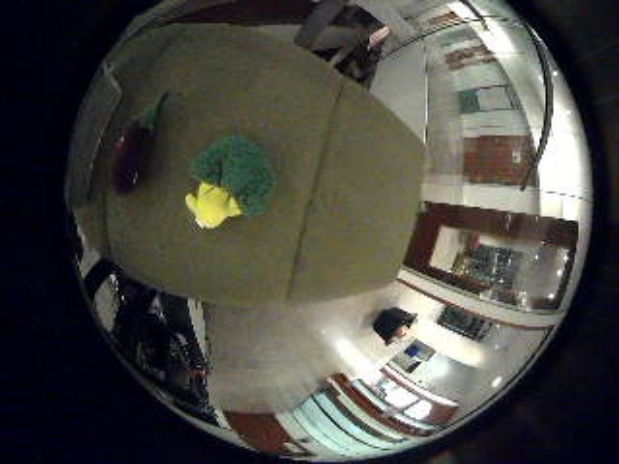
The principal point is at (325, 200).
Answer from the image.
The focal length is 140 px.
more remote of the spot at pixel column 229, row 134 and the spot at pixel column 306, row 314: spot at pixel column 306, row 314
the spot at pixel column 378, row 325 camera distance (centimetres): 132.5
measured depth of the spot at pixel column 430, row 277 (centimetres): 111.7
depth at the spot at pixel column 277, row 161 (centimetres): 30.7
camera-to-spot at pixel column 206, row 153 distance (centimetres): 15.6
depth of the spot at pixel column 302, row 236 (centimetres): 35.7
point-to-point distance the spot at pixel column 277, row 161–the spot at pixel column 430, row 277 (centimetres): 164.3
